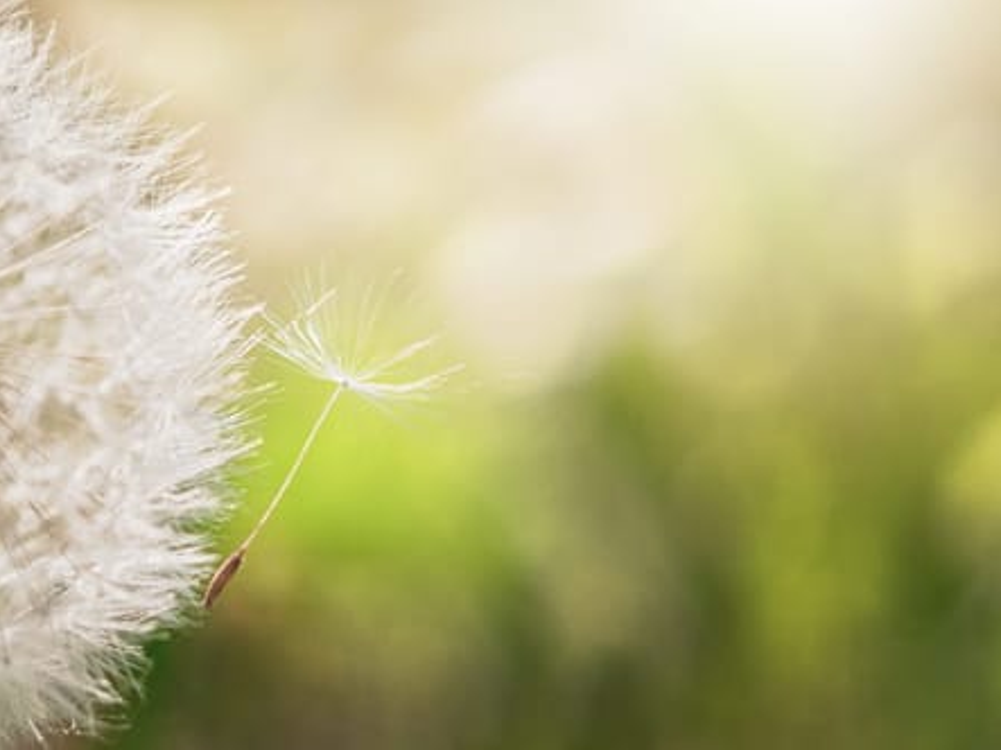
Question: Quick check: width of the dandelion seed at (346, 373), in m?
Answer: 0.007 metres wide.

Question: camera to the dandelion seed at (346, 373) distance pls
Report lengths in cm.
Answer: I'd estimate 14.0 centimetres.

